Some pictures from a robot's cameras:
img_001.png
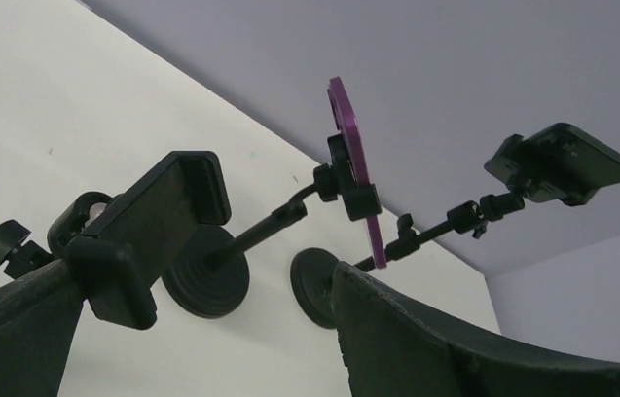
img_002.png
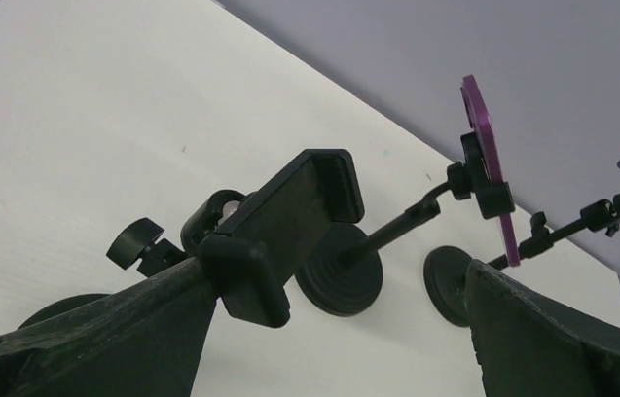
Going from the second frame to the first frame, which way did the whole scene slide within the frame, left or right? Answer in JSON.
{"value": "left"}

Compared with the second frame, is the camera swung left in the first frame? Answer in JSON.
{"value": "no"}

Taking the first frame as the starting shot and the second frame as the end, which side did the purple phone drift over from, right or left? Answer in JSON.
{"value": "left"}

